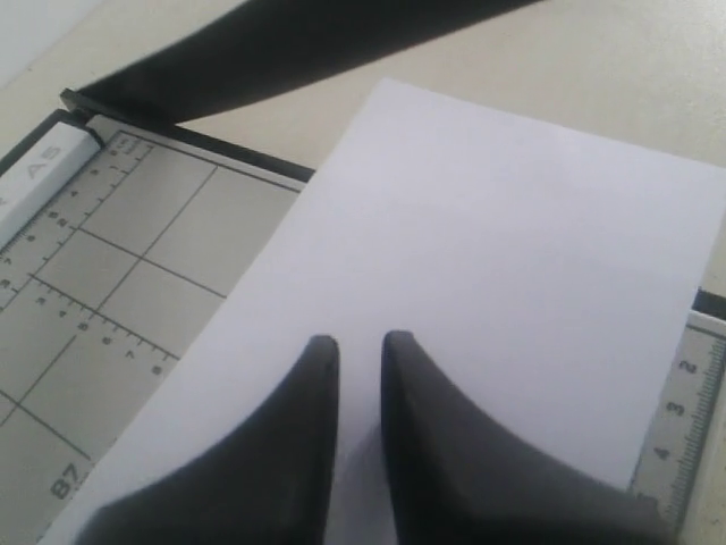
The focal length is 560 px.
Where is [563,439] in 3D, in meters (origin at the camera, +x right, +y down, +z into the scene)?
(0.044, 0.042, 0.124)

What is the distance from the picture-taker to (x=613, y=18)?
0.25m

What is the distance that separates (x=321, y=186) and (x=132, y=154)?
0.08 metres

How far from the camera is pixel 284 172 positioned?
0.19m

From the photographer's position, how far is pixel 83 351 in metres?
0.16

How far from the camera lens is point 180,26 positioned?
1.053ft

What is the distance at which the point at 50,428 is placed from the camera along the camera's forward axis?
0.15 metres

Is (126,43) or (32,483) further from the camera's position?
(126,43)

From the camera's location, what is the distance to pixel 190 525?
0.181ft

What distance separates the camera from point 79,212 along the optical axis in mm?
194

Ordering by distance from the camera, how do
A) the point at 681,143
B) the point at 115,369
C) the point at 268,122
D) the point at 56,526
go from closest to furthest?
the point at 56,526, the point at 115,369, the point at 681,143, the point at 268,122

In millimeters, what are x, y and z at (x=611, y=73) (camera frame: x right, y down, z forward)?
(102, -71, 230)

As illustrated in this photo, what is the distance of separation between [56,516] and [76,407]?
0.03 metres

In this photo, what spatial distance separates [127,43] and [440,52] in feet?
0.60

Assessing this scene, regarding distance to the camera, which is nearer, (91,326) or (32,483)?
(32,483)

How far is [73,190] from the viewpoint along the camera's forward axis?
201 millimetres

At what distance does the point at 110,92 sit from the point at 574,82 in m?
0.19

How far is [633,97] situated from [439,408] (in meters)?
0.18

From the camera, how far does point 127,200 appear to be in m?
0.19

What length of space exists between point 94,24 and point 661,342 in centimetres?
34.9

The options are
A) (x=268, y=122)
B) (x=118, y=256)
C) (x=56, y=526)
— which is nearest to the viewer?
(x=56, y=526)

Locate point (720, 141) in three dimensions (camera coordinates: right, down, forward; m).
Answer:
(0.128, -0.038, 0.201)
